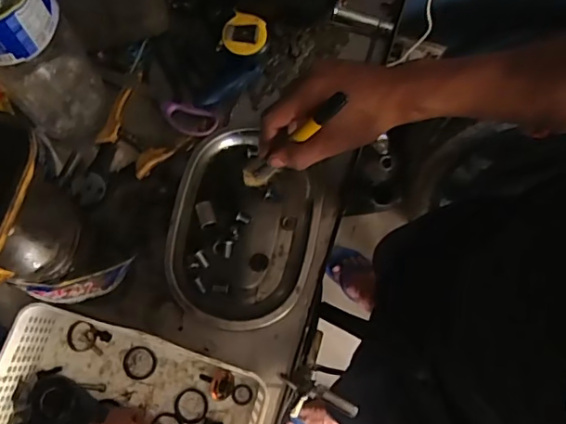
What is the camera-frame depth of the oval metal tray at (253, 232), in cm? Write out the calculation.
Edge pixels: (242, 129), (242, 331)
Real span parallel to the image plane ≈ 21.9 cm
Span in pixels = 331 - 129 = 202 px
Focal length ≈ 530 px
Depth = focal length * real span / span in pixels = 530 * 21.9 / 202 = 57.5 cm
